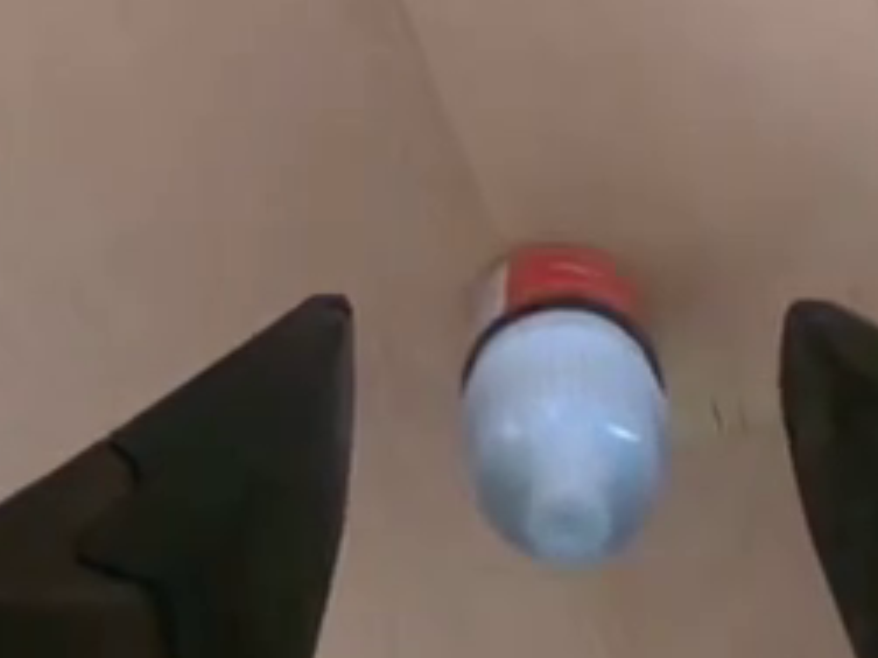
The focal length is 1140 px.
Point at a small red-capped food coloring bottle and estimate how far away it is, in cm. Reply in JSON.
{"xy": [564, 411], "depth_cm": 9.0}
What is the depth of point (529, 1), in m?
0.120
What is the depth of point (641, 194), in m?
0.122
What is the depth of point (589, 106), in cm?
12.1
